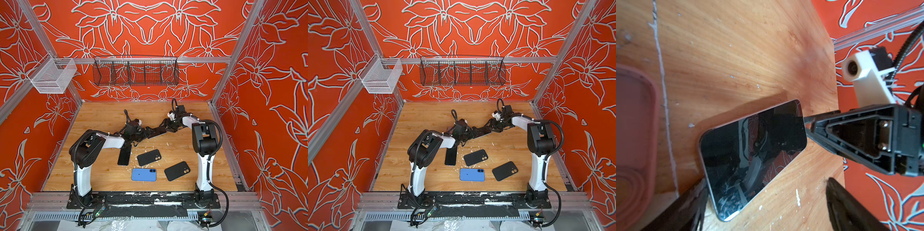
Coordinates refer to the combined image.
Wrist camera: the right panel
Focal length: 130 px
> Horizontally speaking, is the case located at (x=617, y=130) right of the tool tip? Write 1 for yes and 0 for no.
0
